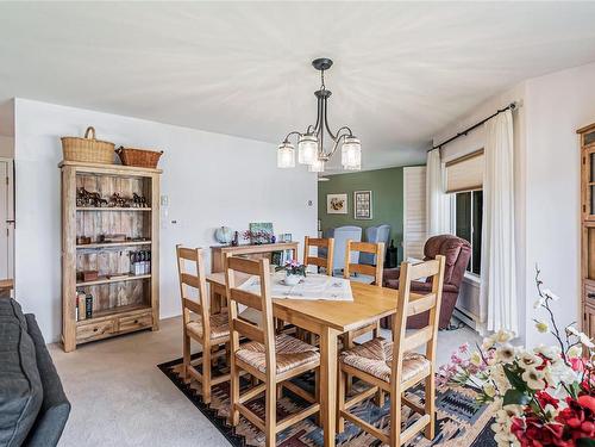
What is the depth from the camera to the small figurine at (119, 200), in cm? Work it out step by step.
Edges: (108, 200), (127, 200)
Actual span parallel to the image plane ≈ 20.8 cm
Span in pixels = 127 − 108 = 19 px
Focal length ≈ 340 px
Depth = focal length × actual span ÷ span in pixels = 340 × 20.8 ÷ 19 = 372.2 cm
